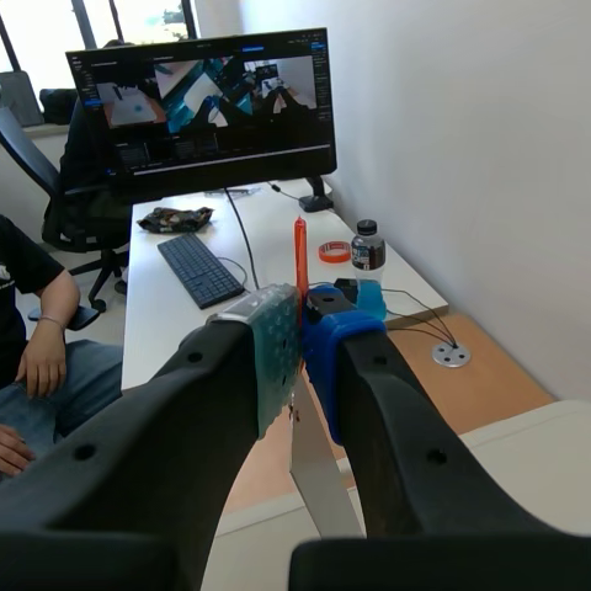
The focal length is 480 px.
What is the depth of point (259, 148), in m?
1.29
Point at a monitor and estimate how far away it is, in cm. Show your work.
Location: (202, 113)
Edge pixels: (90, 127), (331, 105)
Span in the image = √((331 − 90)² + (127 − 105)²) = 242 px
True span ≈ 60.3 cm
Distance from the camera = focal length × true span ÷ span in the image = 480 × 60.3 ÷ 242 = 119.6 cm
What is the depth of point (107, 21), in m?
2.85
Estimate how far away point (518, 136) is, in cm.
78.5
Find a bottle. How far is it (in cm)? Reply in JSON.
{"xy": [367, 245], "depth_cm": 94.7}
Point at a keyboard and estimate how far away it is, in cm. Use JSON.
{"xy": [200, 271], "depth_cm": 125.7}
